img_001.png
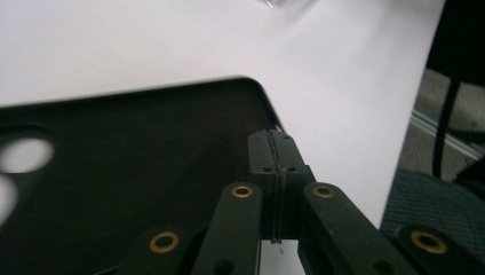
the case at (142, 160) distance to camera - 0.107 m
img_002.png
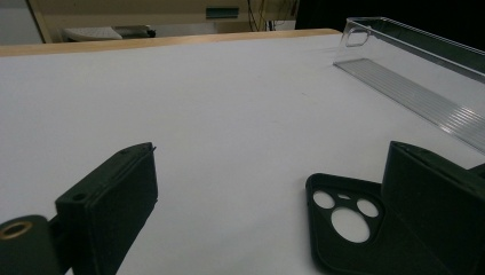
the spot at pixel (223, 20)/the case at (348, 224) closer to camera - the case at (348, 224)
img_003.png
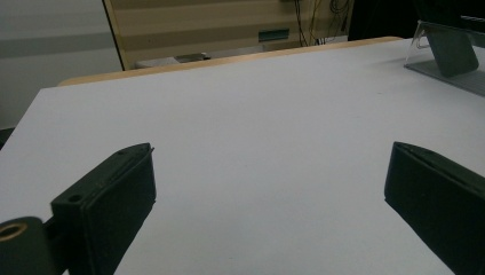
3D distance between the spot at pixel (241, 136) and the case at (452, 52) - 0.334 m
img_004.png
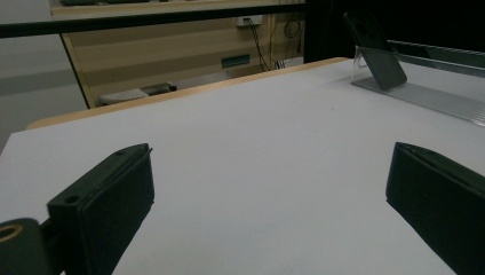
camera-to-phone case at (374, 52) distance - 0.429 m
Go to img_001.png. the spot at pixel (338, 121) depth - 0.148 m
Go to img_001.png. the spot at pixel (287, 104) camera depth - 0.148 m
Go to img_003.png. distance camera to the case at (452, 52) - 0.351 m
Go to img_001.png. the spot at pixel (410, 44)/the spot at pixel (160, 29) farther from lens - the spot at pixel (410, 44)
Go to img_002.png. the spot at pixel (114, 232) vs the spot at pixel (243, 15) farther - the spot at pixel (243, 15)
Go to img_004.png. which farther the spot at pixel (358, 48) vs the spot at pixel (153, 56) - the spot at pixel (153, 56)
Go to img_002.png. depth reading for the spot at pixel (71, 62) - 0.322 m
